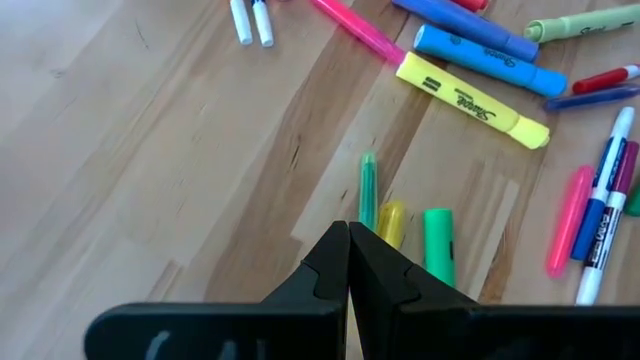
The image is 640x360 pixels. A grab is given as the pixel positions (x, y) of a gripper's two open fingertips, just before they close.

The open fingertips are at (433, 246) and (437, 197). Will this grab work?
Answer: No

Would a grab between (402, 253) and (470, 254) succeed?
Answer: Yes

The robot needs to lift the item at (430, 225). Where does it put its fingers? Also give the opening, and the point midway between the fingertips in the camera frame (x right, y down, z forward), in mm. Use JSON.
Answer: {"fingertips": [[408, 242], [463, 244]], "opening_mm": 39, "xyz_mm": [77, 40, 217]}

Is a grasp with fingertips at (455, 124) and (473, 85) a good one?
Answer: Yes

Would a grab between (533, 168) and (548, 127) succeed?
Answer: No

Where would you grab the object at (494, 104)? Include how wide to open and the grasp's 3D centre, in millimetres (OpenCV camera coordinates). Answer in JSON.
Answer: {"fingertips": [[446, 123], [474, 83]], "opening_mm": 43, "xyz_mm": [103, -60, 240]}

